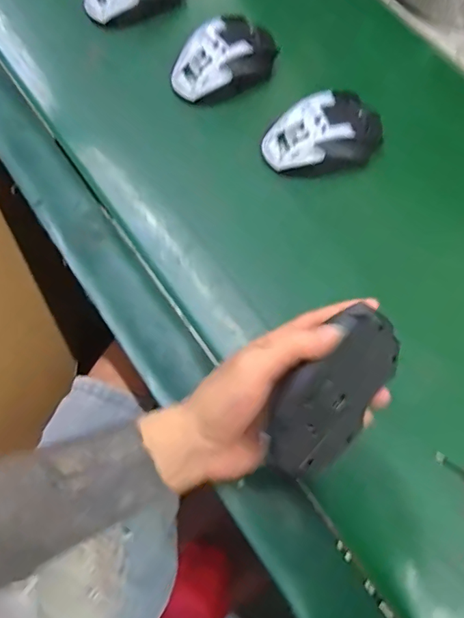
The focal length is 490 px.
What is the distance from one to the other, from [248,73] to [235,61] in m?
0.018

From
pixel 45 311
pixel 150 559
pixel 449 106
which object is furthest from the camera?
pixel 449 106

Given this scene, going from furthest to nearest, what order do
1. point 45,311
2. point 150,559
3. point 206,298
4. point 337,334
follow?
point 45,311 → point 150,559 → point 206,298 → point 337,334

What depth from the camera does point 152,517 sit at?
445 mm

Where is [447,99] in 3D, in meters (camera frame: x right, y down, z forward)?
(0.308, -0.300, 0.684)

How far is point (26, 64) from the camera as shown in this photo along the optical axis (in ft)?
1.647

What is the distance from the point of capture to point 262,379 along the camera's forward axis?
0.290 metres

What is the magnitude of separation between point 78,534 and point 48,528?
0.021m

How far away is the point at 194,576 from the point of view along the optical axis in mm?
951

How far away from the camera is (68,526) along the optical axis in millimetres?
315

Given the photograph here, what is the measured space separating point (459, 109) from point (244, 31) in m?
0.374

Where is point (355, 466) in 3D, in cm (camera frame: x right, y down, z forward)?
(21.8, 27.7, 87.4)

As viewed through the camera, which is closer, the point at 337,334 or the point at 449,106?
the point at 337,334

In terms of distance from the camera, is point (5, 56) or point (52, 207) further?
point (5, 56)

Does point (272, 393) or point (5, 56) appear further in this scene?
point (5, 56)

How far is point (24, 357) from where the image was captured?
58.9 centimetres

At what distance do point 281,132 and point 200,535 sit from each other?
802mm

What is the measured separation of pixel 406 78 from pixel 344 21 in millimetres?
120

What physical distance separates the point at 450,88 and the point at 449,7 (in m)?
0.185

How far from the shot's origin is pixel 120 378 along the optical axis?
0.456 metres

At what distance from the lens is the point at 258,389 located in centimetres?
29.2

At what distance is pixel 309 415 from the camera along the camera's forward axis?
29.4 cm

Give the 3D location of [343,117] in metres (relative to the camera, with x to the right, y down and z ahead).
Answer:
(0.103, -0.178, 0.444)
